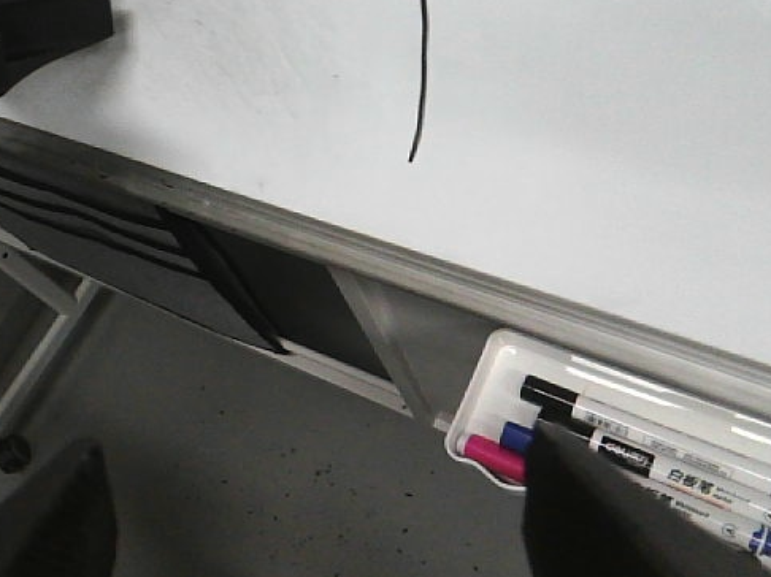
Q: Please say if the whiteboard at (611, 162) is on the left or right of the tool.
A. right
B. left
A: A. right
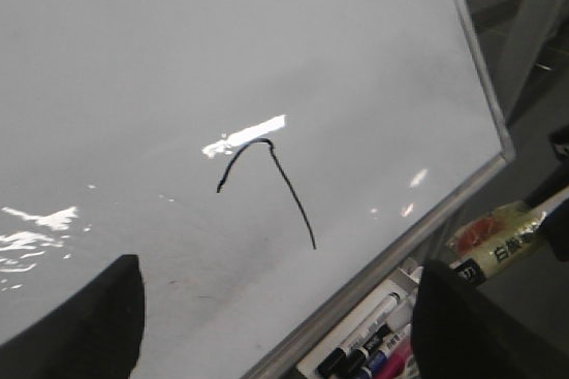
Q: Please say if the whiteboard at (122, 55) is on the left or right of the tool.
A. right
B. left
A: B. left
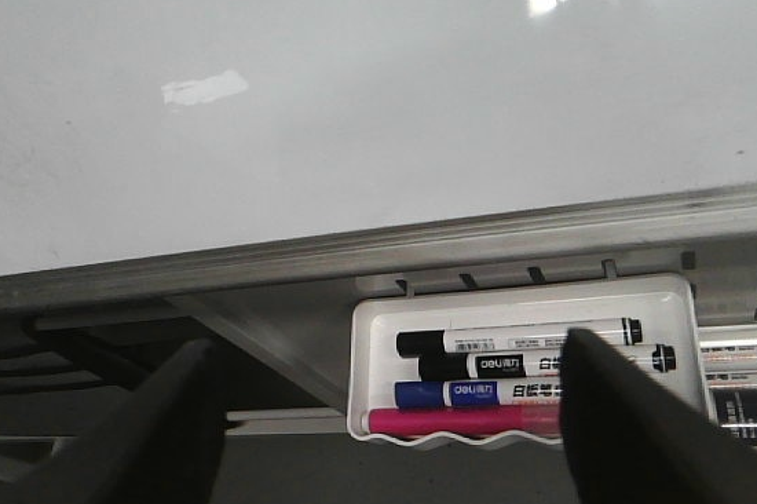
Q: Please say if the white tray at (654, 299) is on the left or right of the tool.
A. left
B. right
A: B. right
